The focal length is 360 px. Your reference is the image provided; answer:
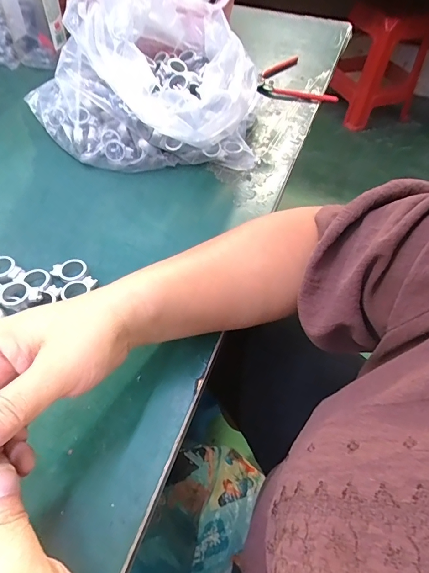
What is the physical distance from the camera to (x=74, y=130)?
420 mm

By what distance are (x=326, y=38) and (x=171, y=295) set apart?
0.631 meters

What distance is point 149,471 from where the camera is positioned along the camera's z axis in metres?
0.242

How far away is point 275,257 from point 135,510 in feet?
0.659

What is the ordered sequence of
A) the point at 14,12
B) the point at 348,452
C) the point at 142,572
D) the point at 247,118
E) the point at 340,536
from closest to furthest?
the point at 340,536 < the point at 348,452 < the point at 142,572 < the point at 247,118 < the point at 14,12

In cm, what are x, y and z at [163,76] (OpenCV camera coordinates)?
(-6.1, -25.2, 43.0)

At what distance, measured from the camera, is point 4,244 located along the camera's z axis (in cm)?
36.7

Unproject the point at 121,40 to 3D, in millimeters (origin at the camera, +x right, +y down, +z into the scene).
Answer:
(-88, -233, 340)

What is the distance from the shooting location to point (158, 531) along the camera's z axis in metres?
0.472

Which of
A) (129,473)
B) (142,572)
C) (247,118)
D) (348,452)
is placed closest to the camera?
(348,452)

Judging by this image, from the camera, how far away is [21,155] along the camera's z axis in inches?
17.84

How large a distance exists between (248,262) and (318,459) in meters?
0.142

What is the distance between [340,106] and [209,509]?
1.780m

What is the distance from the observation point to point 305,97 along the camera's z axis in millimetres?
540

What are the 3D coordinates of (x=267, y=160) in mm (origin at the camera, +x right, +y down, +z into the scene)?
(66, -157, 446)

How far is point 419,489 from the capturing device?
0.561 ft

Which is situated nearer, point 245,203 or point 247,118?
point 245,203

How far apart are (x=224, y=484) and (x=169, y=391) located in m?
0.613

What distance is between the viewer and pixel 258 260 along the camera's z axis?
277mm

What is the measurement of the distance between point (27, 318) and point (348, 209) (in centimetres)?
22.7

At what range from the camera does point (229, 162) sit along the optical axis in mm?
442
